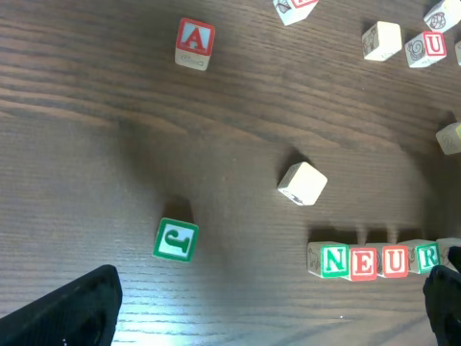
Input: Which way would a fan aimed from the pale-sided cube seen at (303, 183) at the green cube seen at (177, 234) push the air, left or right as seen by the camera?
Output: Left
Input: Coming at the pale-sided cube seen at (303, 183) from the same side as the green cube seen at (177, 234): is that the right or left in the camera image?
Output: Left
